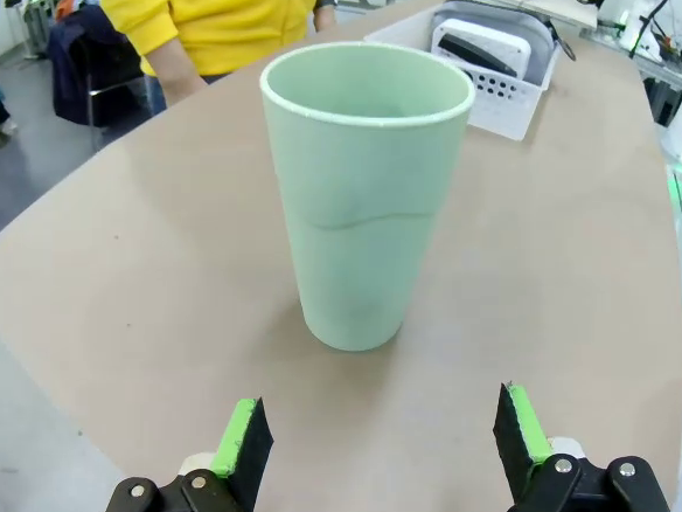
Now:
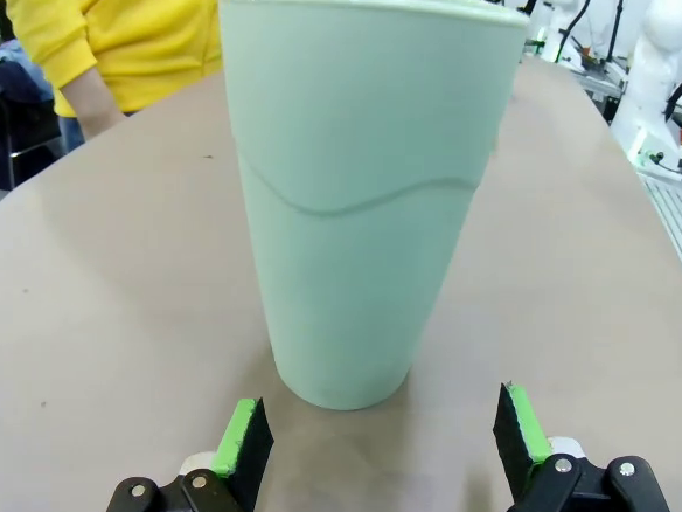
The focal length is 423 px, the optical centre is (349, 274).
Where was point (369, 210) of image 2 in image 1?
[351, 230]
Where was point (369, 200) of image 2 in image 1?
[351, 225]
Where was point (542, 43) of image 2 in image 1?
[623, 27]
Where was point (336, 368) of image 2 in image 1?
[340, 321]
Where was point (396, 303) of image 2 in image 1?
[376, 284]
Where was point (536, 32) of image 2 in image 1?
[619, 14]
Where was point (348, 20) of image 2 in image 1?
[330, 134]
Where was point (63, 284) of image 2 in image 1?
[150, 235]
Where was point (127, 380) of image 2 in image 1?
[196, 313]
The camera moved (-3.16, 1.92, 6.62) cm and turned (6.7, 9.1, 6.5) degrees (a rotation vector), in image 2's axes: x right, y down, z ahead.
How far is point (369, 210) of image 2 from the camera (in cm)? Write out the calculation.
Match in image 1: (351, 230)
Lens distortion: small
Without the rotation = (351, 230) rotated by (-6.7, -9.1, -6.5) degrees = (281, 283)
Parallax in x = 281 - 369 = -88 px
Pixels from centre = 281 - 349 = -68 px
Depth = (focal length * move right - pixels from centre * move ahead) / parallax = (423 * (-3.16) - (-68) * 6.62) / (-88) = (-1336.68 - (-450.16)) / (-88) = -886.52 / (-88) = 10.1 cm
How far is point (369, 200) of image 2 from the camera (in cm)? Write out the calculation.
Match in image 1: (351, 225)
Lens distortion: small
Without the rotation = (351, 225) rotated by (-6.7, -9.1, -6.5) degrees = (281, 278)
Parallax in x = 281 - 369 = -88 px
Pixels from centre = 281 - 349 = -68 px
Depth = (focal length * move right - pixels from centre * move ahead) / parallax = (423 * (-3.16) - (-68) * 6.62) / (-88) = (-1336.68 - (-450.16)) / (-88) = -886.52 / (-88) = 10.1 cm
